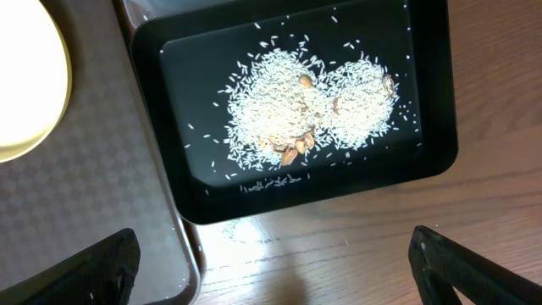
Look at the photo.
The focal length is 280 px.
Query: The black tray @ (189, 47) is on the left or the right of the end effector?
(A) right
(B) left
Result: (B)
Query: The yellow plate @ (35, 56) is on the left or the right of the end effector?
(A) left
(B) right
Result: (A)
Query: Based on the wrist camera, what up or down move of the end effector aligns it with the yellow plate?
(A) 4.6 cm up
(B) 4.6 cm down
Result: (A)
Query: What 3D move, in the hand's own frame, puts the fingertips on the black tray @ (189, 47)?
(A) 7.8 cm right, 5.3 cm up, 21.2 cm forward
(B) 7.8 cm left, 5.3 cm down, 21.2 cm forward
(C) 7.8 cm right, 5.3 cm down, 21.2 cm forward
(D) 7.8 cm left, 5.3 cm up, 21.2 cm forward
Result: (D)
